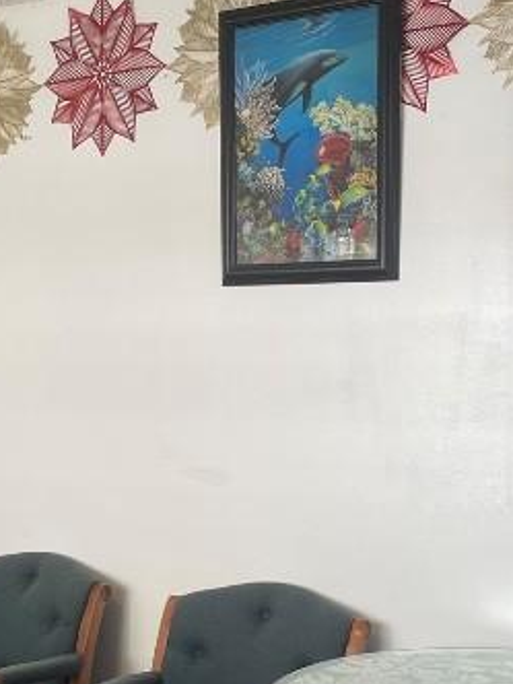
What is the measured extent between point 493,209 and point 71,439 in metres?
1.45

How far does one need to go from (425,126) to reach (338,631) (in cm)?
125

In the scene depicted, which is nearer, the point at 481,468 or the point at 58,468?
the point at 481,468

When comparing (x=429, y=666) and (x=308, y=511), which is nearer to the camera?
(x=429, y=666)

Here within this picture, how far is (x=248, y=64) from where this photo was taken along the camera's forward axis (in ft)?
10.6

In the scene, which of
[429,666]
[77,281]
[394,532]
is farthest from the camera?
[77,281]

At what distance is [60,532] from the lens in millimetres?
3586

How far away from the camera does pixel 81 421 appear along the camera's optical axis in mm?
3553

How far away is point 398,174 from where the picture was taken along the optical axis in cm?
298

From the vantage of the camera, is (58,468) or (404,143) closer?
(404,143)

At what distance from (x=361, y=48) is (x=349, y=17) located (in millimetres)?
86

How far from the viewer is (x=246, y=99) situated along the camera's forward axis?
322 centimetres

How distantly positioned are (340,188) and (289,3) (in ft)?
1.61

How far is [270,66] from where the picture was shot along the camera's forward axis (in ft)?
10.4

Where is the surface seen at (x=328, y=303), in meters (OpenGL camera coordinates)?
(0.19, 0.09, -3.10)

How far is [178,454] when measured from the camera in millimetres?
3350

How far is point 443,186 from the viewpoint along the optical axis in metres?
2.92

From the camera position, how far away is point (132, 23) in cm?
346

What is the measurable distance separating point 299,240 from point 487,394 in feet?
2.12

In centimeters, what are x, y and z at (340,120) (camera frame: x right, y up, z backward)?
(21, 55, -307)

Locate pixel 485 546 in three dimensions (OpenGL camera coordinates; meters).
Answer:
(0.55, -0.49, -2.82)

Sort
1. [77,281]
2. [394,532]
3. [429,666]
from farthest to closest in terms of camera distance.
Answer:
[77,281]
[394,532]
[429,666]

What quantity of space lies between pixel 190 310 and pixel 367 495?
2.42ft
